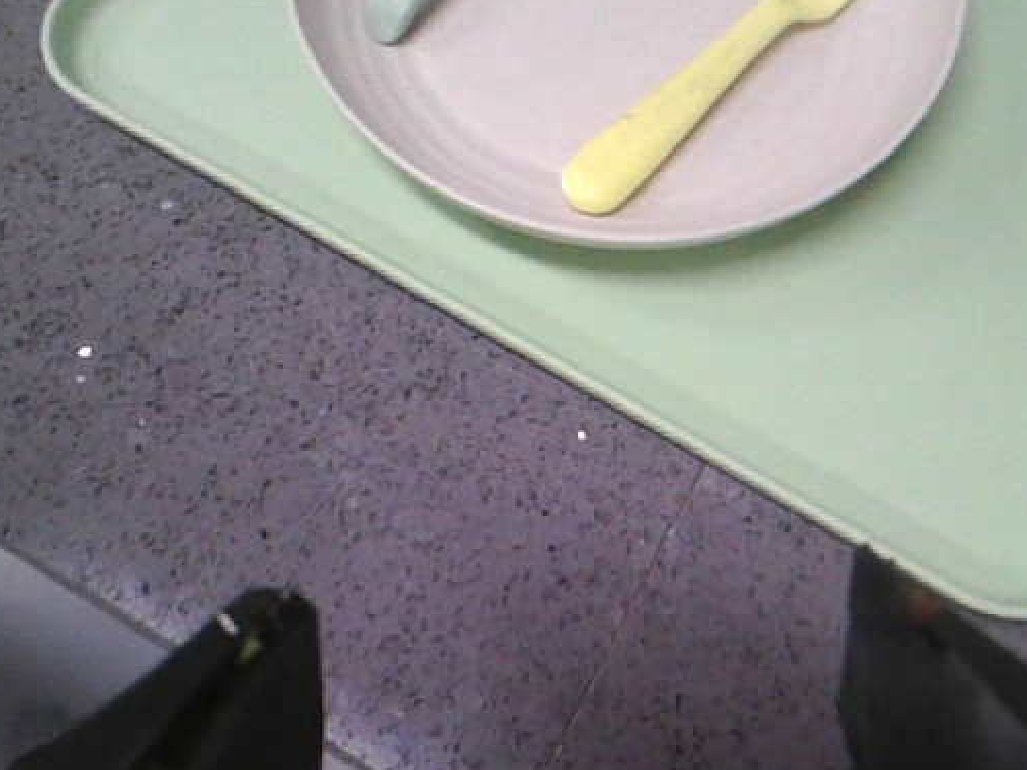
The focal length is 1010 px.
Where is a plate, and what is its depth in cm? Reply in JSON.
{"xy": [583, 7], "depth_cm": 36.0}
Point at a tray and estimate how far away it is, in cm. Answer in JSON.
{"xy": [937, 361], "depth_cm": 31.6}
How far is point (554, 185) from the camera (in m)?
0.334
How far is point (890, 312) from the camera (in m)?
0.322
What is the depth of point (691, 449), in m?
0.295
